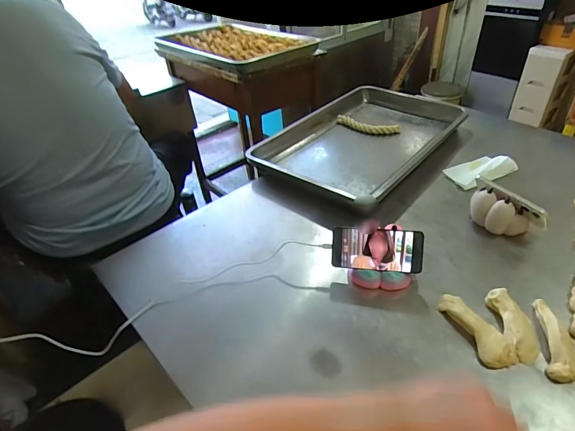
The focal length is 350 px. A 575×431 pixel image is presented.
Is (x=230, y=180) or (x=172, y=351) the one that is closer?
(x=172, y=351)

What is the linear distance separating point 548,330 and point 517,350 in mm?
61

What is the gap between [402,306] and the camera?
59.3cm

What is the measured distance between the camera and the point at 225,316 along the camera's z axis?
2.018 feet

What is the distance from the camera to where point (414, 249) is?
60.9 cm

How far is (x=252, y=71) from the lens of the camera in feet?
3.985

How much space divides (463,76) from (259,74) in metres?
1.611

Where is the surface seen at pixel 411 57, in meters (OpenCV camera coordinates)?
(0.926, -1.173, 2.529)

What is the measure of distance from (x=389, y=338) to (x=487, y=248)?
0.304m

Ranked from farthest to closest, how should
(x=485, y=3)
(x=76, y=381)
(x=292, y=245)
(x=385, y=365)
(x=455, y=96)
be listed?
(x=455, y=96) → (x=485, y=3) → (x=76, y=381) → (x=292, y=245) → (x=385, y=365)

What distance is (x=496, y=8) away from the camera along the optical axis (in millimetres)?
1936

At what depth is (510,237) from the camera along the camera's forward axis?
68.7 cm

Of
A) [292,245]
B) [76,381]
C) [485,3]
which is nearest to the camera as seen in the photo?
[292,245]

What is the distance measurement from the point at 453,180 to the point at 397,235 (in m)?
0.349

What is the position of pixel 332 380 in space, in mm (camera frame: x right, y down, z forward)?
(66, 237, 500)

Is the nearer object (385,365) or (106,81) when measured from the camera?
(385,365)

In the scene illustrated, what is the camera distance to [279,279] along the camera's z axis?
2.234ft

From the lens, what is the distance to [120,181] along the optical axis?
946mm

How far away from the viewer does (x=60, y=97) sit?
82.9 centimetres

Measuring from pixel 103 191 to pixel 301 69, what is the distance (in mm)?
828

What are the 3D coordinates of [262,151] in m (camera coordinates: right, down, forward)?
(-0.067, -0.181, 1.010)

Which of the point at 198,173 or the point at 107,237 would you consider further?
the point at 198,173

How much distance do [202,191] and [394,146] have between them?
4.760ft
